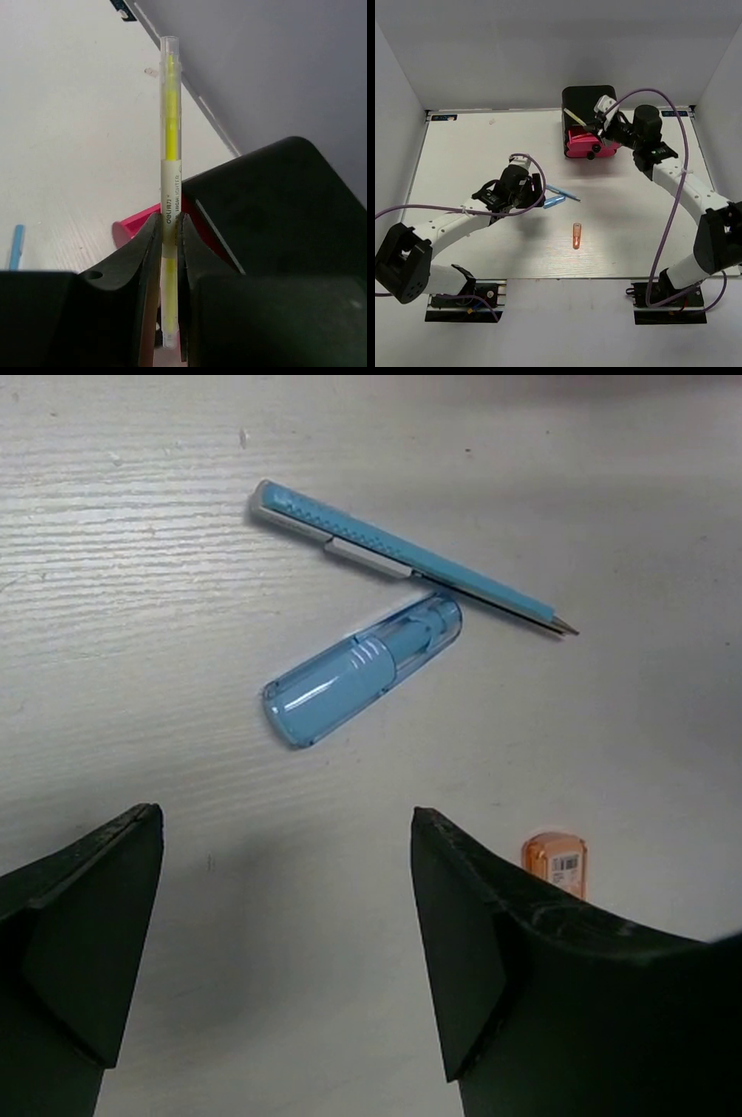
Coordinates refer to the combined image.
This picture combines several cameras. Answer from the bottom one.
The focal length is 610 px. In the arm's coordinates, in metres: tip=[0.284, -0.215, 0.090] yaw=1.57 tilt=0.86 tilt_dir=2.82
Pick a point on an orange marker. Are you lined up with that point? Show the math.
Orange marker: at (555, 857)
Where the gripper would land if it went straight down: (219, 780)
Gap right in the picture: about 0.143 m
Gap up in the picture: about -0.038 m
Picture right, in the arm's axes = (cos(yaw), sin(yaw)) = (cos(1.57), sin(1.57)) = (0.001, 1.000)
Picture up, in the arm's axes = (-sin(yaw), cos(yaw)) = (-1.000, 0.001)
Move = gap right * picture right + gap up * picture up = 0.143 * (0.001, 1.000) + (-0.038) * (-1.000, 0.001) = (0.038, 0.143) m
Target = tip + move = (0.284, -0.215) + (0.038, 0.143) = (0.322, -0.072) m
Length of the move = sqrt(0.038^2 + 0.143^2) = 0.148 m
Lined up (within 0.02 m)? 0.148 >= 0.02, so no
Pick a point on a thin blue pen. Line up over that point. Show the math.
Thin blue pen: at (410, 558)
Where the gripper would land if it went straight down: (219, 780)
Gap right in the picture: about 0.066 m
Gap up in the picture: about 0.081 m
Picture right, in the arm's axes = (cos(yaw), sin(yaw)) = (cos(1.57), sin(1.57)) = (0.001, 1.000)
Picture up, in the arm's axes = (-sin(yaw), cos(yaw)) = (-1.000, 0.001)
Move = gap right * picture right + gap up * picture up = 0.066 * (0.001, 1.000) + 0.081 * (-1.000, 0.001) = (-0.081, 0.066) m
Target = tip + move = (0.284, -0.215) + (-0.081, 0.066) = (0.203, -0.149) m
Length of the move = sqrt((-0.081)^2 + 0.066^2) = 0.104 m
Already lined up (within 0.02 m)? 0.104 >= 0.02, so no
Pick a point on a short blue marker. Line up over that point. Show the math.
Short blue marker: at (360, 669)
Where the gripper would land if it went straight down: (219, 780)
Gap right in the picture: about 0.049 m
Gap up in the picture: about 0.041 m
Picture right, in the arm's axes = (cos(yaw), sin(yaw)) = (cos(1.57), sin(1.57)) = (0.001, 1.000)
Picture up, in the arm's axes = (-sin(yaw), cos(yaw)) = (-1.000, 0.001)
Move = gap right * picture right + gap up * picture up = 0.049 * (0.001, 1.000) + 0.041 * (-1.000, 0.001) = (-0.041, 0.049) m
Target = tip + move = (0.284, -0.215) + (-0.041, 0.049) = (0.243, -0.166) m
Length of the move = sqrt((-0.041)^2 + 0.049^2) = 0.064 m
Already lined up (within 0.02 m)? 0.064 >= 0.02, so no
